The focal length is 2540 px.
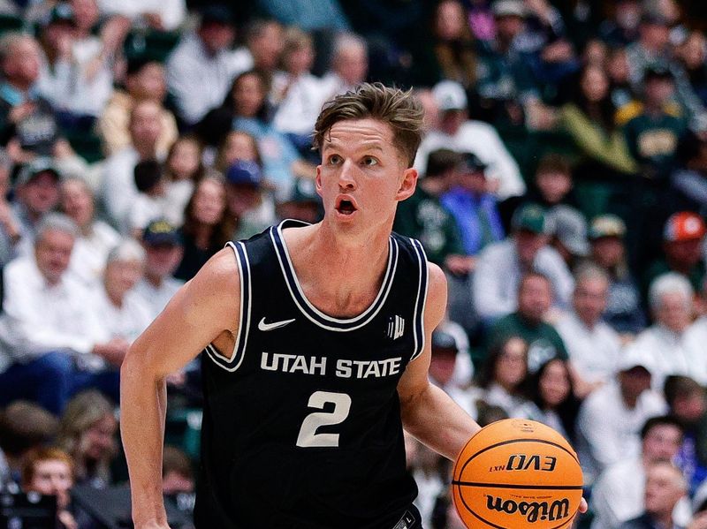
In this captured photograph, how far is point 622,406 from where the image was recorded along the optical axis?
683 inches

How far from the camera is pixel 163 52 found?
2159cm

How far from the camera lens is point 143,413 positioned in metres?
7.05

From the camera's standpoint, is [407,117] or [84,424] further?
[84,424]

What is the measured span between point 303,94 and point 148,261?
5.40m

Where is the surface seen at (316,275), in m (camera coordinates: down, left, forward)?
(0.03, 0.11, 7.33)

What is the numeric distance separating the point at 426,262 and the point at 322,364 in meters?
0.73

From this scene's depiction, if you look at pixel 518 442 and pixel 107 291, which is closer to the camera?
pixel 518 442

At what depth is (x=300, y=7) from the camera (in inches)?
948

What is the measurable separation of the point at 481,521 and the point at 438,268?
79 cm

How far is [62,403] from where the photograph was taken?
1420cm

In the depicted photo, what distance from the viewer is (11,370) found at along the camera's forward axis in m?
14.2

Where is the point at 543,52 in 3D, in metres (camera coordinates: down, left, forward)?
(-2.13, -1.91, 25.58)

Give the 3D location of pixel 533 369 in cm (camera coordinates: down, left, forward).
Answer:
(71, -121, 1712)

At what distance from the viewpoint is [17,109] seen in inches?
685

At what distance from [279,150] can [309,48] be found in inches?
81.5

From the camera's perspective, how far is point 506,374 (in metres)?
16.6

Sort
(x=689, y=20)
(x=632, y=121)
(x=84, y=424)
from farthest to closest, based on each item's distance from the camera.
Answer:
1. (x=689, y=20)
2. (x=632, y=121)
3. (x=84, y=424)

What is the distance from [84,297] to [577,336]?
15.7ft

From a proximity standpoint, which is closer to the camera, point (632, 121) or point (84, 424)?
point (84, 424)

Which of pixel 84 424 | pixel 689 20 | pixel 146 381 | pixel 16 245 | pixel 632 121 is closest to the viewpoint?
pixel 146 381

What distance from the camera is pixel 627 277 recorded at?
20.8m

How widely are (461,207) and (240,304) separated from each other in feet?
42.4
